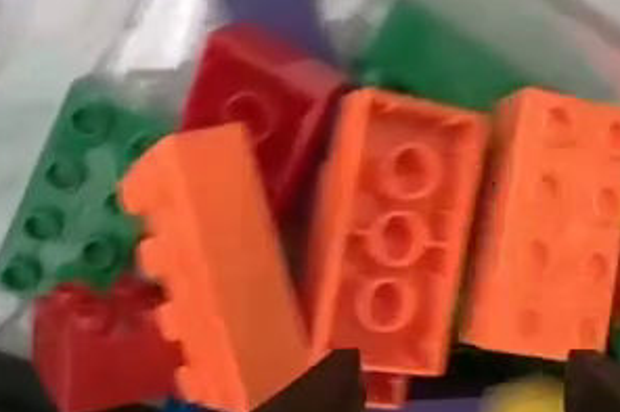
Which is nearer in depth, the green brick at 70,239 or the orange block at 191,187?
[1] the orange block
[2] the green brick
1

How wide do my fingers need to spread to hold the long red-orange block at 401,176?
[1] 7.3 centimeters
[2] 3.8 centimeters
2

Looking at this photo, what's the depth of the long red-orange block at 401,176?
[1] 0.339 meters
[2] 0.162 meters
2

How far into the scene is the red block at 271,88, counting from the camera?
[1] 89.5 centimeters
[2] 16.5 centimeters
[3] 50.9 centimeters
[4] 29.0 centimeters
2

